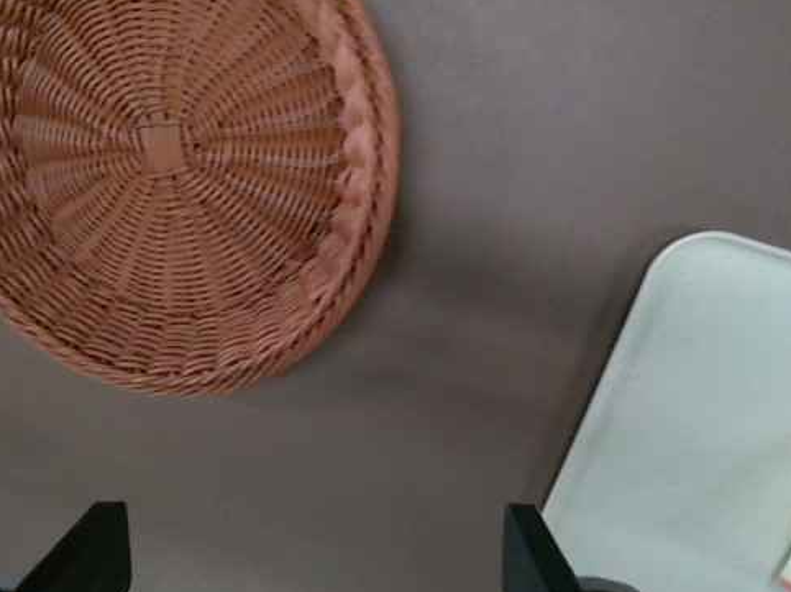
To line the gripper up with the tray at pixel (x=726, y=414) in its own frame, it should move 9 inches right and 2 inches down.
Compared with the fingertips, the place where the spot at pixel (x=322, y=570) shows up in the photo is lower.
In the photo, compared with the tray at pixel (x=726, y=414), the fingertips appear lower.
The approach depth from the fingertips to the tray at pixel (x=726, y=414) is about 9 inches.
